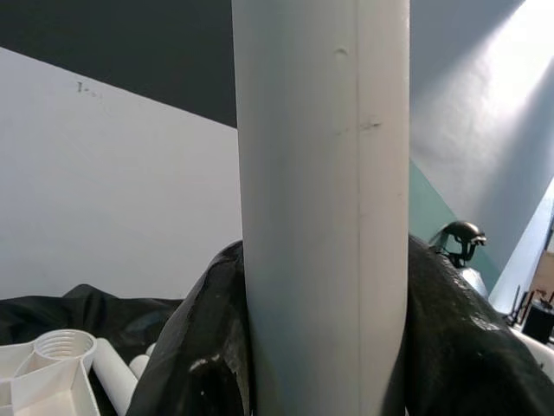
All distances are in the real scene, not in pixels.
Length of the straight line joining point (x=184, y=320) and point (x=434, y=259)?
0.049 m
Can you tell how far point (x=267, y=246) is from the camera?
0.062 m
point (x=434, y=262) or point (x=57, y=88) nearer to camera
point (x=434, y=262)
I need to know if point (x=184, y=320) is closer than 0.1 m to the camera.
yes
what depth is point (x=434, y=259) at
0.071 m
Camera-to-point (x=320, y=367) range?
0.061 m
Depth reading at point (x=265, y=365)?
0.065 m
